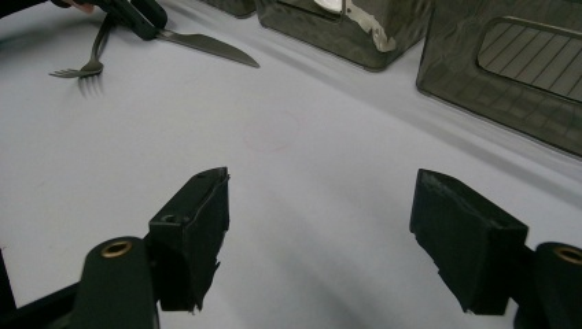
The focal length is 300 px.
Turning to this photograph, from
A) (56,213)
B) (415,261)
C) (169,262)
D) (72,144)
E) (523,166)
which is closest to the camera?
(169,262)

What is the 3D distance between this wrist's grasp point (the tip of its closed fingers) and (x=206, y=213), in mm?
47

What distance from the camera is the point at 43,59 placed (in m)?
0.329

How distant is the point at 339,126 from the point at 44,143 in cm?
23.3

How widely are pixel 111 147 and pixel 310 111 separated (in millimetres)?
151

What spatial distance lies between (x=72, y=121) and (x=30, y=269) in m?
0.132

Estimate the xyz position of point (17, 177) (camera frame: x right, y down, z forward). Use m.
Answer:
(-0.201, 0.010, 0.217)

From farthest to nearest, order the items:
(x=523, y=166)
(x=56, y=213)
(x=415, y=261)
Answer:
1. (x=56, y=213)
2. (x=523, y=166)
3. (x=415, y=261)

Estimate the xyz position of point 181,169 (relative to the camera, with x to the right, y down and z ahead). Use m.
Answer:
(-0.072, 0.003, 0.198)

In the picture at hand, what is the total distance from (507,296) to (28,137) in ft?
1.065

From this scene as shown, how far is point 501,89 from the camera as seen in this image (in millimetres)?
168

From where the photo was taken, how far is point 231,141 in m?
0.207

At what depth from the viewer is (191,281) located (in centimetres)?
6.8

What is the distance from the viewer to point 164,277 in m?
0.068

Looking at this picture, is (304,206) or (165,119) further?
(165,119)

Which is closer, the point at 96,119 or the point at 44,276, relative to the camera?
the point at 44,276

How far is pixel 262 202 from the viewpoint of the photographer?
173mm

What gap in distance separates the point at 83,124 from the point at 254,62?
0.152 m

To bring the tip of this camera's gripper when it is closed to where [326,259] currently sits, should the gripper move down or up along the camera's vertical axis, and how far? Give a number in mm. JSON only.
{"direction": "down", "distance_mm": 40}

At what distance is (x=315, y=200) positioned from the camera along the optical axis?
16.8 cm

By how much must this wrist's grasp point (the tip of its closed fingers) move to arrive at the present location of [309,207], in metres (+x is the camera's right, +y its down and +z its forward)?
(0.002, 0.018, 0.054)

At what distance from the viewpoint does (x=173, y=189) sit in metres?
0.188

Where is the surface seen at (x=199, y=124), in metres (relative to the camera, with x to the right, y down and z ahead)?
(-0.068, -0.030, 0.223)

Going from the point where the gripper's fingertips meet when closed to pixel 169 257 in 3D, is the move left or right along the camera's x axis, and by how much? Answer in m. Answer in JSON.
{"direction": "left", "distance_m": 0.036}

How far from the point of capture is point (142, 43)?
1.046ft

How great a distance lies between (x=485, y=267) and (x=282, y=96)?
0.607 ft
